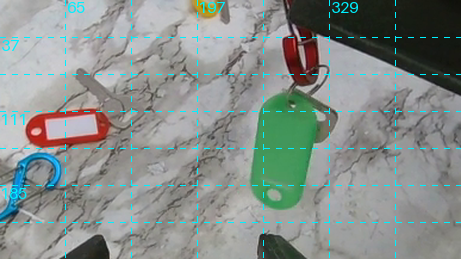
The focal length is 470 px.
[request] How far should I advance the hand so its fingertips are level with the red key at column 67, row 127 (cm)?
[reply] 12.6
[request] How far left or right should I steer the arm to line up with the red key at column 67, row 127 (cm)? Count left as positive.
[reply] 7.5
